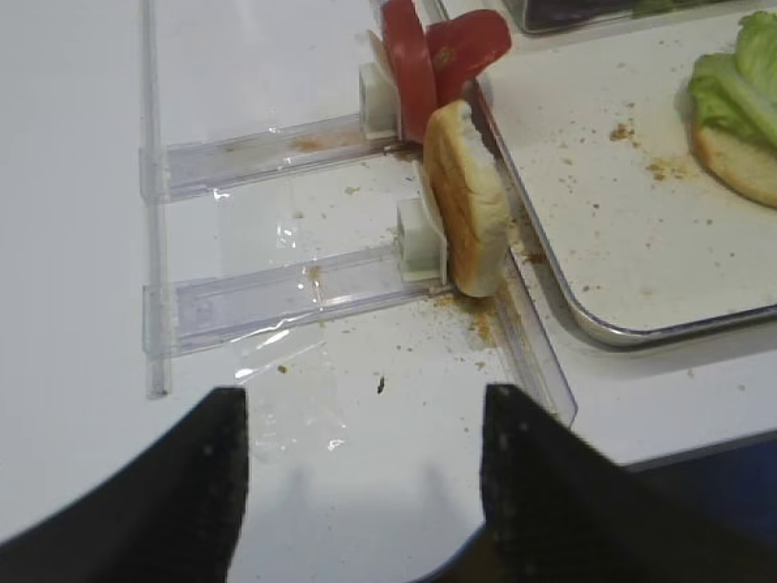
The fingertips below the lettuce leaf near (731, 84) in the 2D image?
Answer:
Yes.
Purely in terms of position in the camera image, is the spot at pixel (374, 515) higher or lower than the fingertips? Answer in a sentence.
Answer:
In the camera image, the spot at pixel (374, 515) appears lower than the fingertips.
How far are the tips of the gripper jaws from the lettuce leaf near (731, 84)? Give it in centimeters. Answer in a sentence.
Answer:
It's 28.8 cm.
